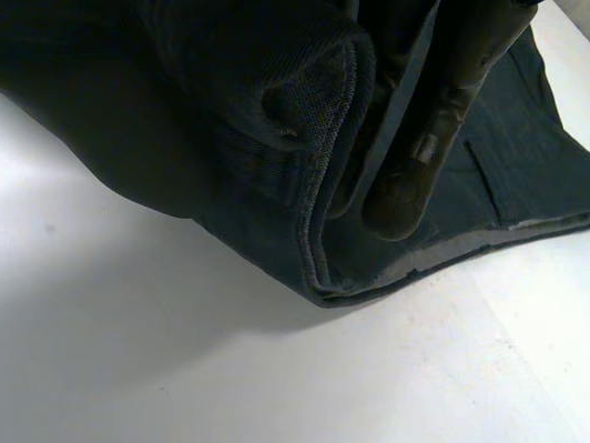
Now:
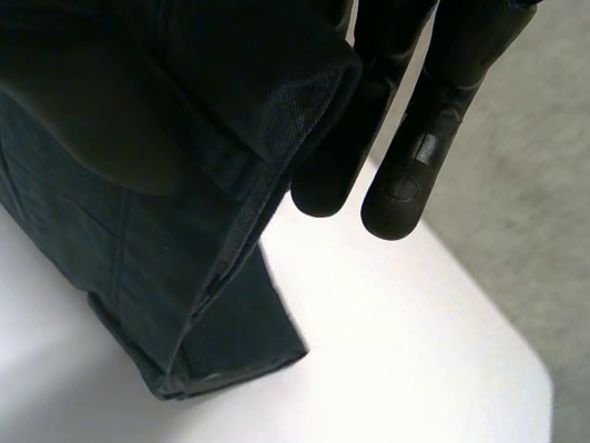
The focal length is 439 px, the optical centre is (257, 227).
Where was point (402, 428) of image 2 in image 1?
out of view
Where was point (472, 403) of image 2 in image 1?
out of view
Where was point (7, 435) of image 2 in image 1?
[207, 387]
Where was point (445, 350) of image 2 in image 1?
out of view
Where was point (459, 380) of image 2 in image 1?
out of view
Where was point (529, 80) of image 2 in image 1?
out of view
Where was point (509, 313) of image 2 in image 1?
out of view
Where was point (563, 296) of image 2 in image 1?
out of view
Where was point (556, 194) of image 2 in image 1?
out of view
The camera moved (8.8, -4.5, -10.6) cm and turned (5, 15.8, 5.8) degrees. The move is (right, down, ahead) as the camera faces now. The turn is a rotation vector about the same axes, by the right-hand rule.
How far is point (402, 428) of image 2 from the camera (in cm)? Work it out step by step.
Match in image 1: out of view, so can't triangulate
Depth by eye ≈ 42.2 cm
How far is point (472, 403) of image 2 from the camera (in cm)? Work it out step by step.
Match in image 1: out of view, so can't triangulate
Depth by eye ≈ 52.6 cm
